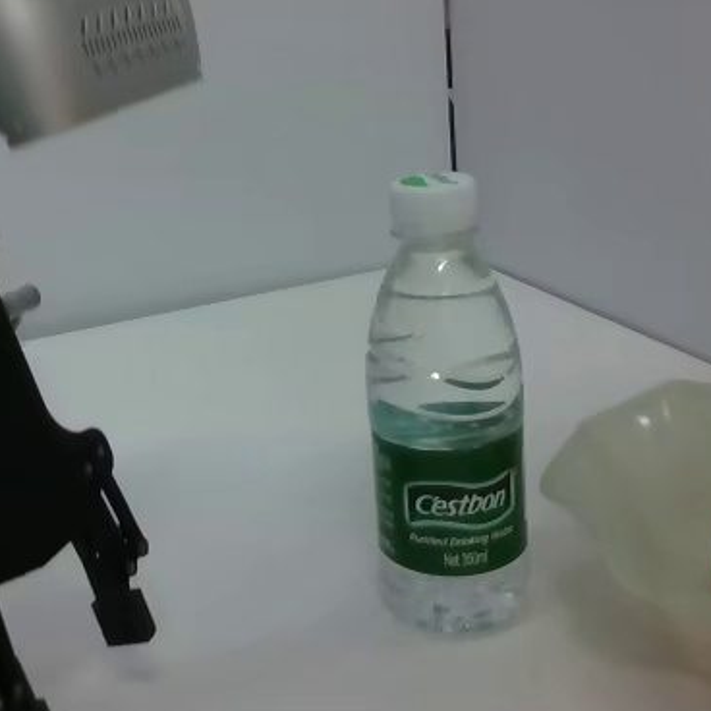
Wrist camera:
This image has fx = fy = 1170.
### To fill a windowsill from end to end, which would you need a greater number of, the white cap seen at (431,203) or the bottle seen at (445,354)?
the white cap

### If I'm setting the green label seen at (449,503) down, will it need more room than the white cap seen at (431,203)?
yes

### Measuring distance in pixels from the image's bottom edge, which of the green label seen at (449,503) or the bottle seen at (445,354) is farther?
the bottle

